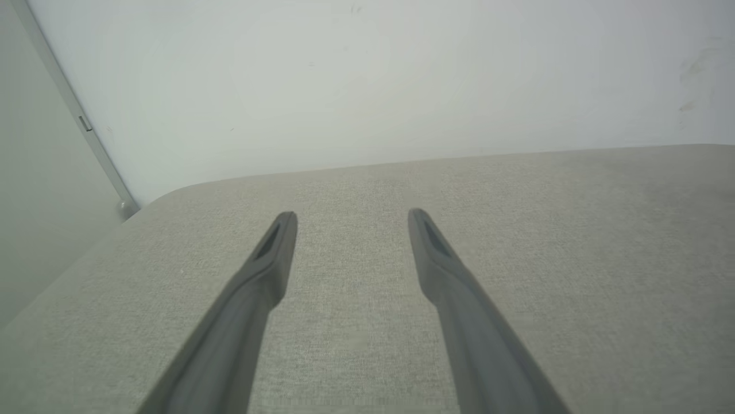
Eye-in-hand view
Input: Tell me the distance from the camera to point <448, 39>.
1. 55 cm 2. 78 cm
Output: 1
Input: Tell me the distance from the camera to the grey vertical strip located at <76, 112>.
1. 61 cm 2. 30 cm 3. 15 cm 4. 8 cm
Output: 1
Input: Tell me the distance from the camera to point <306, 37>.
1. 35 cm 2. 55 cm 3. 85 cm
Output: 2
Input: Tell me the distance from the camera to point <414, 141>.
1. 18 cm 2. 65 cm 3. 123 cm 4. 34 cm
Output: 2
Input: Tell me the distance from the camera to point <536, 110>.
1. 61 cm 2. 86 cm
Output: 1
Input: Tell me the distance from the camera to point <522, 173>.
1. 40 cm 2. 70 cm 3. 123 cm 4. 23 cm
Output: 1
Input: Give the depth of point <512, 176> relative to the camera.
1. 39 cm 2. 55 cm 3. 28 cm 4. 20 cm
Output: 1
